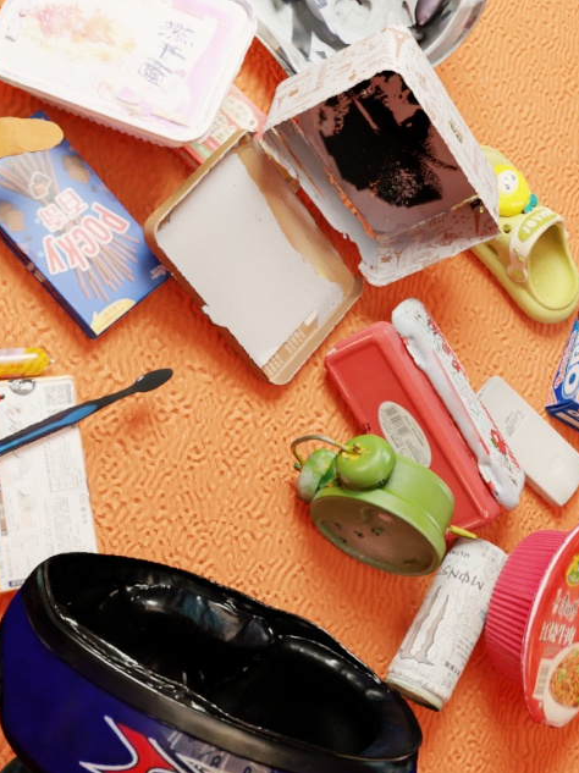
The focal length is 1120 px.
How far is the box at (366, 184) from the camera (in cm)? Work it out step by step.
Opposite edges: (195, 297), (457, 109)
True size ~ 26.2 cm
Apparent size = sqrt((457 - 195)**2 + (297 - 109)**2) = 322 px
Distance from the camera = focal length * true size / apparent size = 1120 * 26.2 / 322 = 91.1 cm
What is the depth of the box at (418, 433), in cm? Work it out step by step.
Opposite edges: (349, 337), (482, 527)
True size ~ 20.3 cm
Apparent size = sqrt((482 - 349)**2 + (527 - 337)**2) = 232 px
Distance from the camera = focal length * true size / apparent size = 1120 * 20.3 / 232 = 98.0 cm
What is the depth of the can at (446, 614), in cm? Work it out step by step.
Opposite edges: (488, 541), (410, 699)
True size ~ 15.3 cm
Apparent size = sqrt((488 - 410)**2 + (699 - 541)**2) = 176 px
Distance from the camera = focal length * true size / apparent size = 1120 * 15.3 / 176 = 97.4 cm
